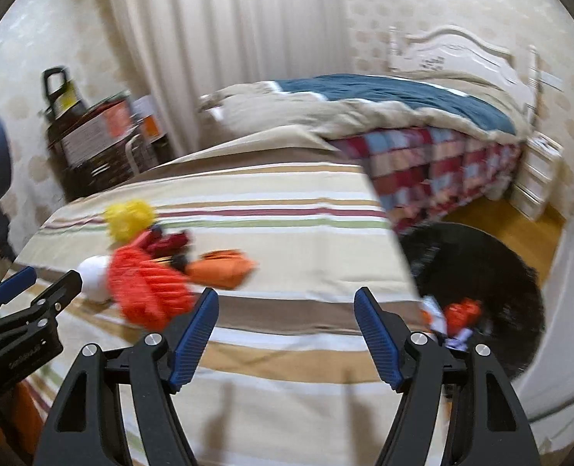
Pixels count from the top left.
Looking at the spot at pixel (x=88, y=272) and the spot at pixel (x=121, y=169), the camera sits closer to the spot at pixel (x=88, y=272).
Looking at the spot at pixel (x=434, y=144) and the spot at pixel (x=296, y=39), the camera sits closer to the spot at pixel (x=434, y=144).
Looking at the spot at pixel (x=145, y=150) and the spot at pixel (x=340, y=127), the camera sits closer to the spot at pixel (x=340, y=127).
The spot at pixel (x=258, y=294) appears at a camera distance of 189 mm.
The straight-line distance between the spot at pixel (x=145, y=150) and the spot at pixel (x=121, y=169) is 411 mm.
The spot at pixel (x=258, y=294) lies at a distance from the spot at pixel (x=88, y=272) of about 180 mm.
